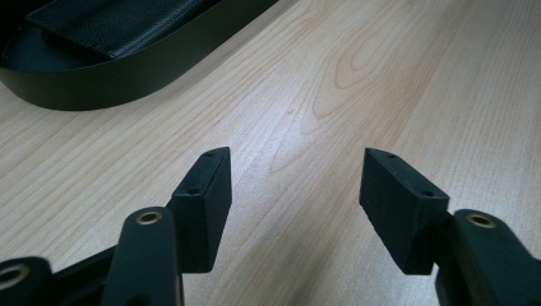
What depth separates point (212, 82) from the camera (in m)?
0.185

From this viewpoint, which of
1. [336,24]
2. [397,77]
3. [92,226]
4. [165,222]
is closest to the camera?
[165,222]

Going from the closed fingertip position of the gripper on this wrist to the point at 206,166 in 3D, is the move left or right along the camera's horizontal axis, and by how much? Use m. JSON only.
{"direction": "left", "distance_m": 0.030}

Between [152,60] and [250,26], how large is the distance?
9.2 cm

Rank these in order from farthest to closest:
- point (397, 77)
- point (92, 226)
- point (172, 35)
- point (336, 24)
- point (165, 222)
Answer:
point (336, 24) > point (397, 77) > point (172, 35) > point (92, 226) > point (165, 222)

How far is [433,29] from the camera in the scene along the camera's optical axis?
0.698ft

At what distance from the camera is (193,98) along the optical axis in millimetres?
176

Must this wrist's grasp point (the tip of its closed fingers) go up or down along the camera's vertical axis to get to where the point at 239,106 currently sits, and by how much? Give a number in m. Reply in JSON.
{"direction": "up", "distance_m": 0.035}

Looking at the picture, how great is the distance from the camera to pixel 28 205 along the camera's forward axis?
136 mm

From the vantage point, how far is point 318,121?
164 mm

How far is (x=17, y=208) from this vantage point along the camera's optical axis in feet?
0.446

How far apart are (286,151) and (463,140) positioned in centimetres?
10.0

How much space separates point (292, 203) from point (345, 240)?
2.9 cm

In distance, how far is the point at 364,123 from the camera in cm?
16.3

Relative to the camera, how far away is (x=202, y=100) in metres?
0.175

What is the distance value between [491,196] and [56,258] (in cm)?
20.7

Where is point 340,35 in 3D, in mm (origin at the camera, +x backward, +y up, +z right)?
(-212, 91, 55)

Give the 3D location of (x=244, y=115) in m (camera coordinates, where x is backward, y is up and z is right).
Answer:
(-0.168, 0.023, -0.015)

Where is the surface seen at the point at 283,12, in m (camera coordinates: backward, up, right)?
(-0.232, 0.119, 0.012)

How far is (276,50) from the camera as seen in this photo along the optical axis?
8.00 inches

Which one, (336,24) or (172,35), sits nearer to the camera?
(172,35)

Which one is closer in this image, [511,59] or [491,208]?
[491,208]

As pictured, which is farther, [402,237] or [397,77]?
[397,77]

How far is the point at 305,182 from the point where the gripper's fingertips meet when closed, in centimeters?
3.2

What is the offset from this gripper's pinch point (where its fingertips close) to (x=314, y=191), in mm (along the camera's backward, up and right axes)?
(-26, -13, 12)

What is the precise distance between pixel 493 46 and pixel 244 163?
0.660 ft

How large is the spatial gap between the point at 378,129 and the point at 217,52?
0.124 metres
